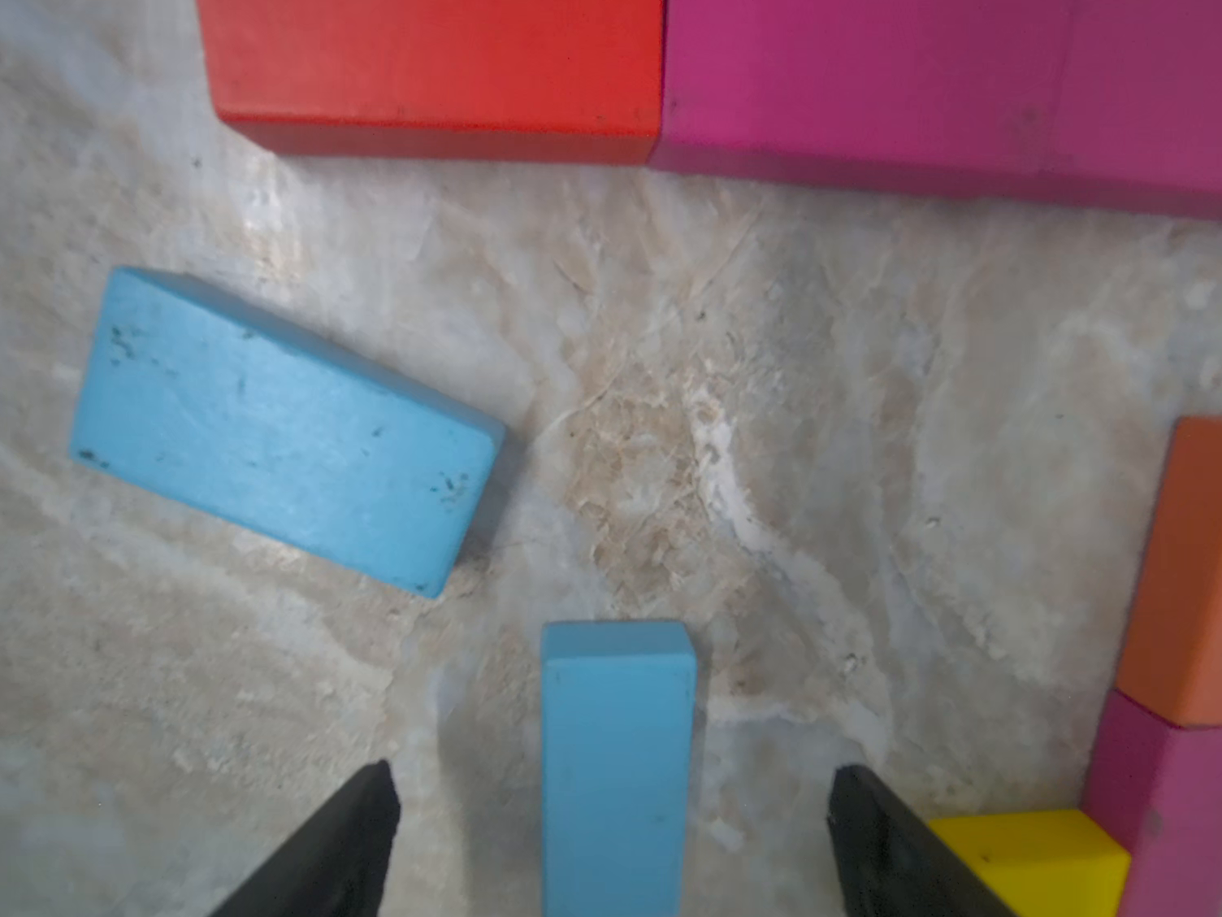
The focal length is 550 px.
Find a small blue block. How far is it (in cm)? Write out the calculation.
Pixel: (616, 775)
Edges: (542, 775), (689, 775)
Size in the image = 689 - 542 = 147 px
Real size: about 2.9 cm
Distance from the camera = focal length * real size / size in the image = 550 * 2.9 / 147 = 10.9 cm
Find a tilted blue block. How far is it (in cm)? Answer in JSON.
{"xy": [282, 428], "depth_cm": 8.3}
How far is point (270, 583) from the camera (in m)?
0.103
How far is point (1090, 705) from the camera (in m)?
0.131
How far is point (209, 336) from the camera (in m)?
0.079
